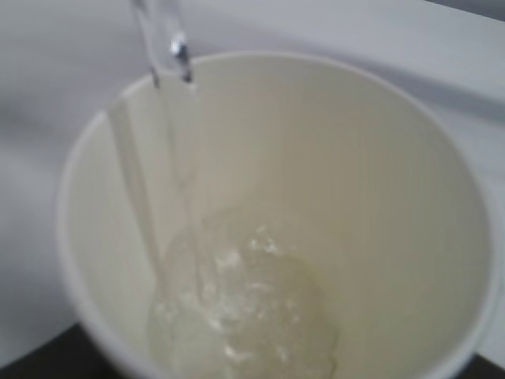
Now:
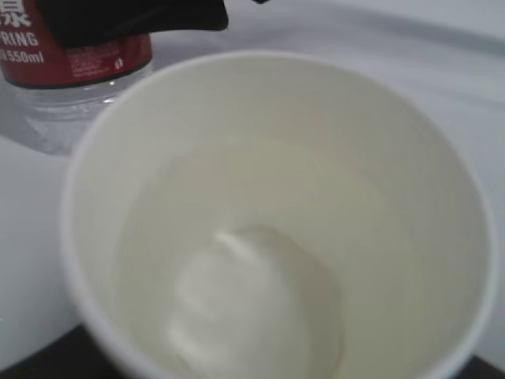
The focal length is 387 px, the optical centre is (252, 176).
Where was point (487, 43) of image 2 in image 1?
[423, 89]
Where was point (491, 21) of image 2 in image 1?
[433, 61]
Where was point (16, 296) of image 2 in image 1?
out of view
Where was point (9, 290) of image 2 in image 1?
out of view
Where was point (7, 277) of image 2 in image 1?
out of view
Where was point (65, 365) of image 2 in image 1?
on the gripper
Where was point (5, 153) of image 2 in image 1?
out of view
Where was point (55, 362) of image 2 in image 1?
on the gripper
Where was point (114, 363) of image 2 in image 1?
on the gripper
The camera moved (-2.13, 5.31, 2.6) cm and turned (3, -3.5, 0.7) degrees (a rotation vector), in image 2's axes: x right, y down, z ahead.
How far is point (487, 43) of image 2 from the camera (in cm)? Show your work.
In image 1: (423, 89)
Lens distortion: small
Corrected for the turn = (423, 89) rotated by (-3, 3.5, -0.7) degrees = (449, 106)
Parallax in y = 106 − 43 = 63 px
Pixels from centre = 106 − 176 = -70 px
Depth = (focal length × move down − pixels from centre × move ahead) / parallax = (387 × 5.31 − (-70) × 2.6) / 63 = (2054.97 − (-182)) / 63 = 2236.97 / 63 = 35.5 cm
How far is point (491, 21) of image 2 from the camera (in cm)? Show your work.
In image 1: (433, 61)
Lens distortion: small
Corrected for the turn = (433, 61) rotated by (-3, 3.5, -0.7) degrees = (458, 77)
Parallax in y = 77 − 21 = 56 px
Pixels from centre = 77 − 176 = -99 px
Depth = (focal length × move down − pixels from centre × move ahead) / parallax = (387 × 5.31 − (-99) × 2.6) / 56 = (2054.97 − (-257.4)) / 56 = 2312.37 / 56 = 41.3 cm
